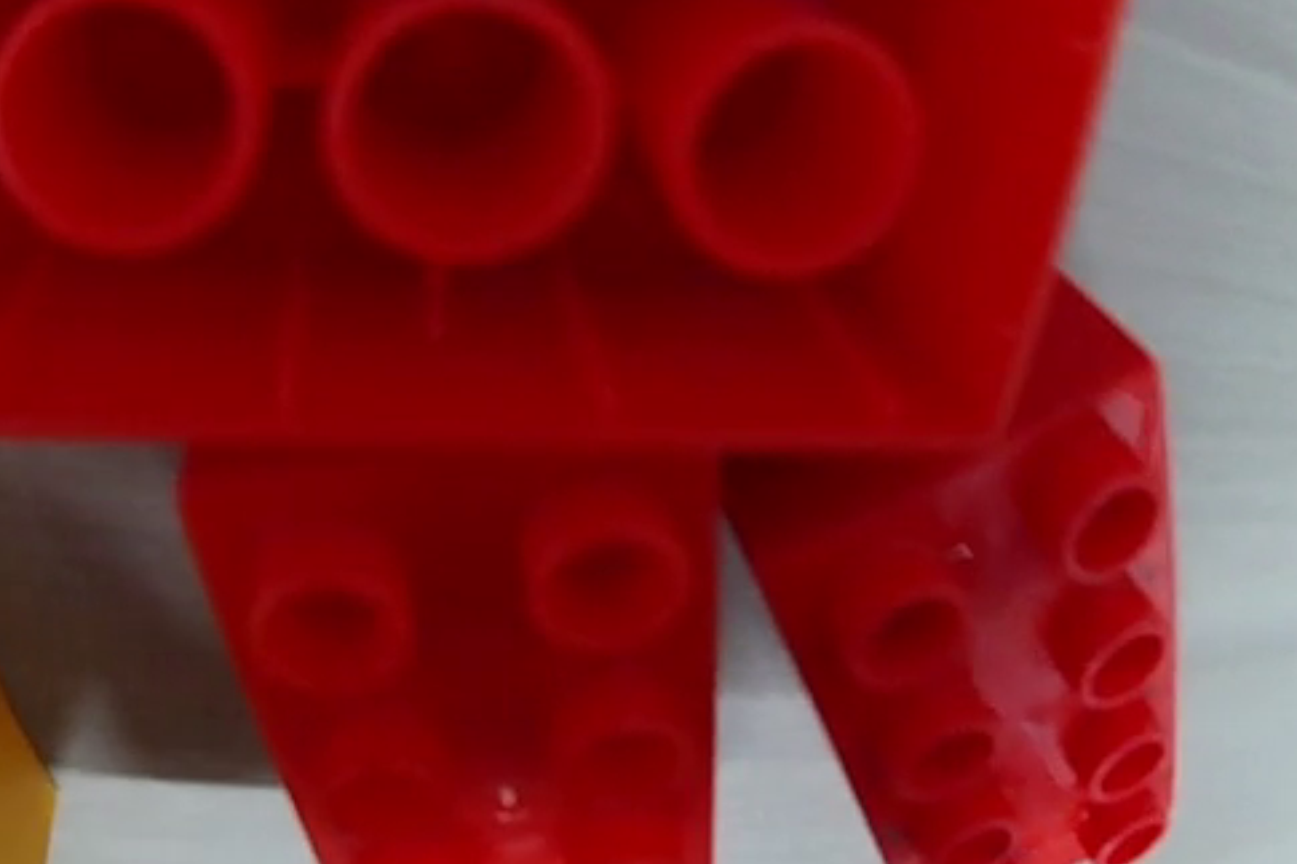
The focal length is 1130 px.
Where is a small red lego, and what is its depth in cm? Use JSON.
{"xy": [469, 643], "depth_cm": 6.7}
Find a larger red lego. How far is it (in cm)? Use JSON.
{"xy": [351, 111], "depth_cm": 4.7}
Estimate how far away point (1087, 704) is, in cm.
7.7
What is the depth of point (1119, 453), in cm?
6.7
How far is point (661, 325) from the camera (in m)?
0.061
